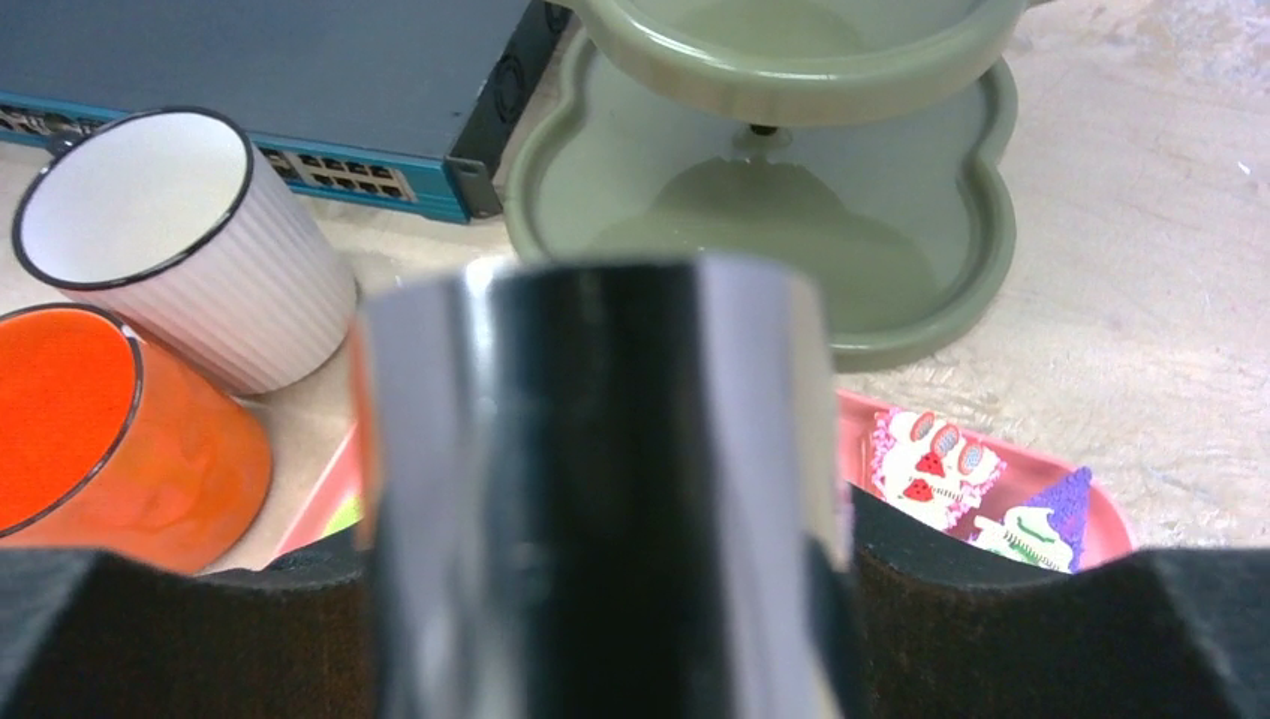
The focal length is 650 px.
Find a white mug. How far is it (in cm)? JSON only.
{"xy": [165, 228], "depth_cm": 24.9}
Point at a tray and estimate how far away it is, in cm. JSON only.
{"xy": [870, 202], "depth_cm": 32.6}
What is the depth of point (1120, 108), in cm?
34.9
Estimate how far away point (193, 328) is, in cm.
24.6
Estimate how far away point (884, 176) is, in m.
0.334
